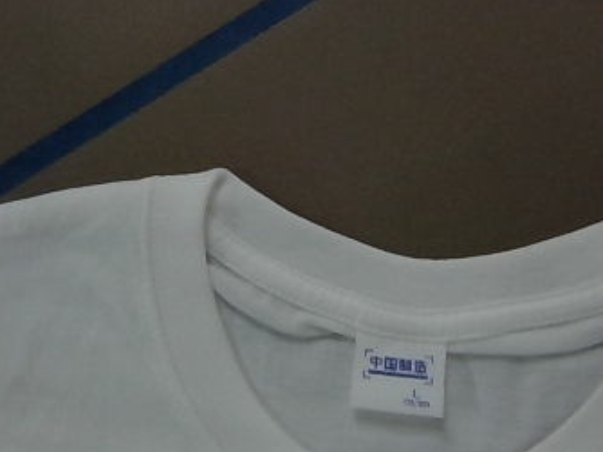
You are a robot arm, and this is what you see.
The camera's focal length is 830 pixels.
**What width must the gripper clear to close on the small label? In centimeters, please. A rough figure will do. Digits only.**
3

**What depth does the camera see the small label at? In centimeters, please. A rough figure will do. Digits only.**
27

